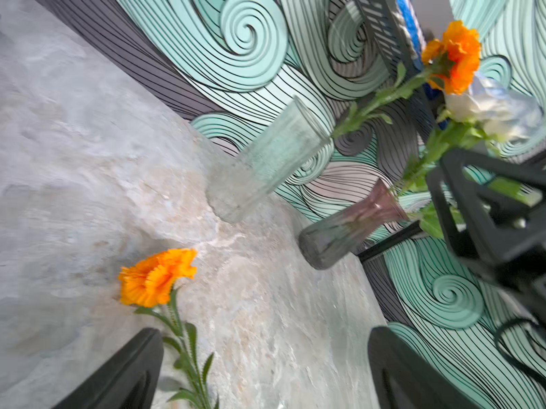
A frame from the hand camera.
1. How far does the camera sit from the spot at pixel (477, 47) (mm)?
Approx. 264 mm.
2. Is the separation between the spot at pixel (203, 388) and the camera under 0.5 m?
Yes.
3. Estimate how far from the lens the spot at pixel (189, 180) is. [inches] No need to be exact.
Approx. 15 in.
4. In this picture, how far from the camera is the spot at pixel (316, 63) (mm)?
Approx. 474 mm.
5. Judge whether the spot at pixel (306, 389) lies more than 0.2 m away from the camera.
Yes.
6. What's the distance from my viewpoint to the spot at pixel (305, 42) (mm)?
Approx. 447 mm.
